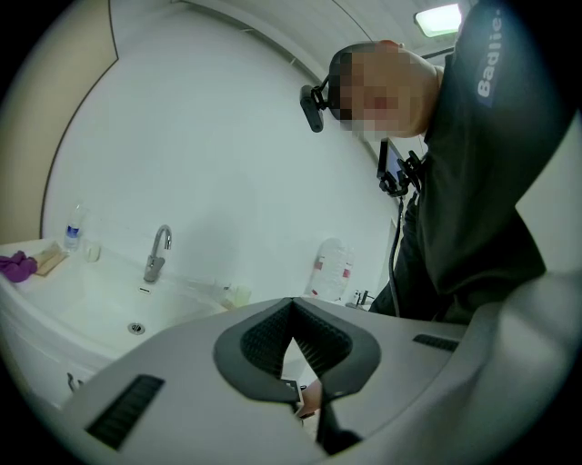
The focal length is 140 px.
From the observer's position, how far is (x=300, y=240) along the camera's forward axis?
0.972 meters

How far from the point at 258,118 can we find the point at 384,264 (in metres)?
2.814

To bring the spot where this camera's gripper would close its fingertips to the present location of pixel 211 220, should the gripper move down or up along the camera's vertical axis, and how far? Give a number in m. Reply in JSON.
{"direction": "up", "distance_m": 0.115}

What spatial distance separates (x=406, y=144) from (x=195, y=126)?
2.353 metres

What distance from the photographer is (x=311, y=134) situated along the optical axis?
99.5 centimetres

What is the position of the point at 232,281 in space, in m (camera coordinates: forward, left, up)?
(0.696, 0.319, -0.266)

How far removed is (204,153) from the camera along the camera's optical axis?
56.7 cm

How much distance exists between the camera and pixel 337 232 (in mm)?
1238

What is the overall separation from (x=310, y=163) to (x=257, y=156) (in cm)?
44.2

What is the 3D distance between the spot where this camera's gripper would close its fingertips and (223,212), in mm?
668

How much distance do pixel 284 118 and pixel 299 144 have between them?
8.99 inches

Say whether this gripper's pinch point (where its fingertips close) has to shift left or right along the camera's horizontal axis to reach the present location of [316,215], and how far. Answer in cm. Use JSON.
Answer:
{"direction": "right", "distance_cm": 18.8}

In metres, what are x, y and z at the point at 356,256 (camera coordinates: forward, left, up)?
(1.512, -0.776, -0.282)

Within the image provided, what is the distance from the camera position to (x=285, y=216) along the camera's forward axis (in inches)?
34.90

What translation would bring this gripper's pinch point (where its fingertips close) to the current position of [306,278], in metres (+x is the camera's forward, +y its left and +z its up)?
(0.914, -0.109, -0.300)

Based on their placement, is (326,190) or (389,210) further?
(389,210)

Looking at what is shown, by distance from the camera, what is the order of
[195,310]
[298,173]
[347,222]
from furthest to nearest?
[347,222]
[298,173]
[195,310]

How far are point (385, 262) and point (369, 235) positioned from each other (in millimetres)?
1060

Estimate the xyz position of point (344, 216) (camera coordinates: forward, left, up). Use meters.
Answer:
(1.297, -0.525, 0.158)

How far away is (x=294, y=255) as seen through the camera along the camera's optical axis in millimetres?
943

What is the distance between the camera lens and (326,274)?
952 millimetres

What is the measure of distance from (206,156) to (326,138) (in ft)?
3.406

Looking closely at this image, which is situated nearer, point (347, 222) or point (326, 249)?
point (326, 249)

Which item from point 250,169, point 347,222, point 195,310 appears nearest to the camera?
point 195,310

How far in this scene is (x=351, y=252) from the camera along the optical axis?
98.6 cm

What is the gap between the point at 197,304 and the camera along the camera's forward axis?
1.613 feet

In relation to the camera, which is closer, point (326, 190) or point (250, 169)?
point (250, 169)
